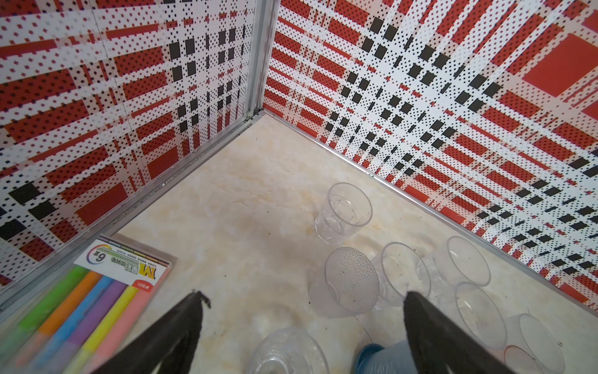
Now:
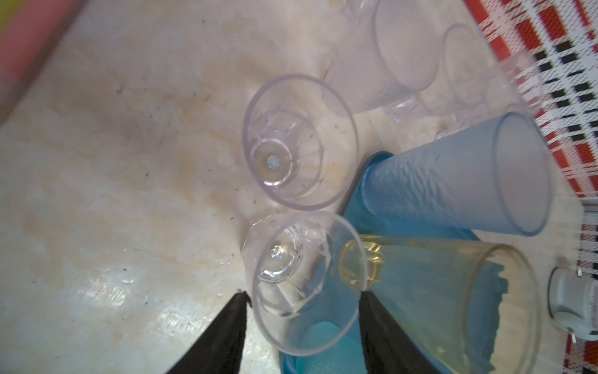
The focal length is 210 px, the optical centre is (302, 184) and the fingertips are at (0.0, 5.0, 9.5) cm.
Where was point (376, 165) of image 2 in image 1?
[367, 360]
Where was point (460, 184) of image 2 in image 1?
out of view
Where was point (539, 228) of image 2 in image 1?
out of view
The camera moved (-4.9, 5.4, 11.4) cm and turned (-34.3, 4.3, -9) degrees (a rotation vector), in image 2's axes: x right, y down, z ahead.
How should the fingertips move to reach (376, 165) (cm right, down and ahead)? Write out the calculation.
Same point in image 1: (367, 360)
Lens distortion: small
Without the rotation = (367, 360) rotated by (34.3, -4.3, 9) degrees = (324, 209)
Shift in x = 324 - 376 = -52 px
Pixels from centre = 324 - 302 = 22 px
Depth = (focal length * move right - pixels from centre * move ahead) / shift = (210 * (-4.9) - 22 * 11.4) / (-52) = (-1029 - 250.8) / (-52) = -1279.8 / (-52) = 24.6 cm
Right of the camera = (x - centre x) * depth / focal length = (376 - 302) * 24.6 / 210 = 8.7 cm
Down from the camera = (y - centre y) * depth / focal length = (165 - 184) * 24.6 / 210 = -2.2 cm
From the fingertips = (right, down, depth) - fingertips = (8.7, -2.2, 24.6) - (0.0, 5.0, 9.5) = (8.7, -7.2, 15.1) cm
Would the fingertips close on that exact spot? no
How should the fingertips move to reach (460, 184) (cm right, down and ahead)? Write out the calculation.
Same point in image 1: out of view, so can't triangulate
Depth: about 14.9 cm
Right of the camera = (x - centre x) * depth / focal length = (460 - 302) * 14.9 / 210 = 11.2 cm
Down from the camera = (y - centre y) * depth / focal length = (184 - 184) * 14.9 / 210 = 0.0 cm
From the fingertips = (right, down, depth) - fingertips = (11.2, 0.0, 14.9) - (0.0, 5.0, 9.5) = (11.2, -5.0, 5.4) cm
Would the fingertips close on that exact spot? no
